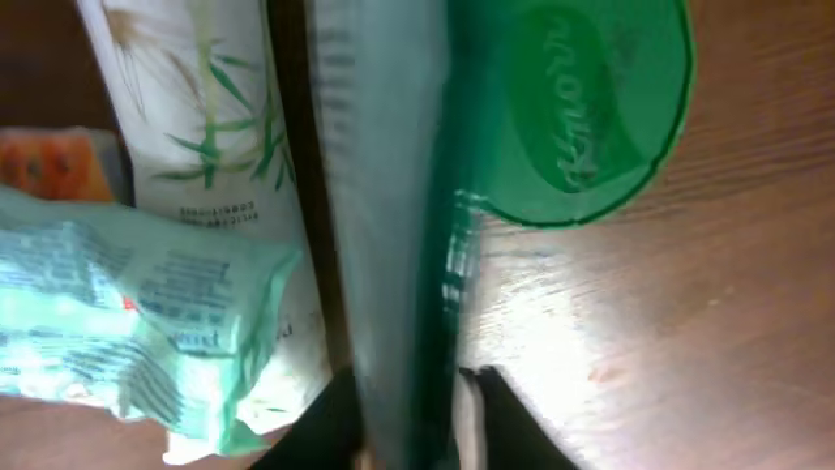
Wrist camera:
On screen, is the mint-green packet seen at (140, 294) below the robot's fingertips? No
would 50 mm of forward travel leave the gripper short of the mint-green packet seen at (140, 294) No
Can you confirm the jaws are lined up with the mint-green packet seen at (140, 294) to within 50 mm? No
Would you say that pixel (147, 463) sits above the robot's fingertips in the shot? No
